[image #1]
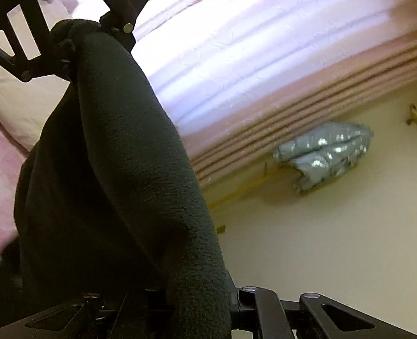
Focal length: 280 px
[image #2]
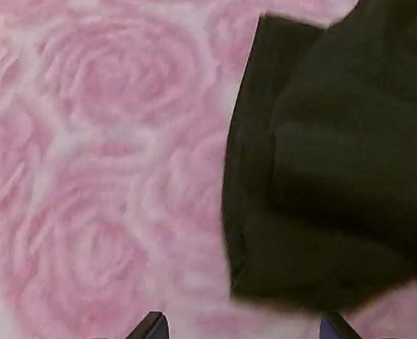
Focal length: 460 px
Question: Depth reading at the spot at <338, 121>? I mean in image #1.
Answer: I'd estimate 2.54 m.

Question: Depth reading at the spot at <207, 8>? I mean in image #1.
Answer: Depth: 1.68 m.

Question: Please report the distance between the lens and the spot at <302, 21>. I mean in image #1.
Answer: The spot at <302, 21> sits about 1.82 m away.

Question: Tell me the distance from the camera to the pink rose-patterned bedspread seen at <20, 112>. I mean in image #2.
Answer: It's about 0.33 m away.

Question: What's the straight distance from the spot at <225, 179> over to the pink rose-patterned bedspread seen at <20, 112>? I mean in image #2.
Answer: It comes to 0.16 m.

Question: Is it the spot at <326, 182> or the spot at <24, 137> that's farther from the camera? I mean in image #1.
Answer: Probably the spot at <326, 182>.

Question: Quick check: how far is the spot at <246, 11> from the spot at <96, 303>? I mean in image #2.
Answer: About 0.26 m apart.

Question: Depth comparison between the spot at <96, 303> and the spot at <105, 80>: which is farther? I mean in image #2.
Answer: I'd go with the spot at <105, 80>.

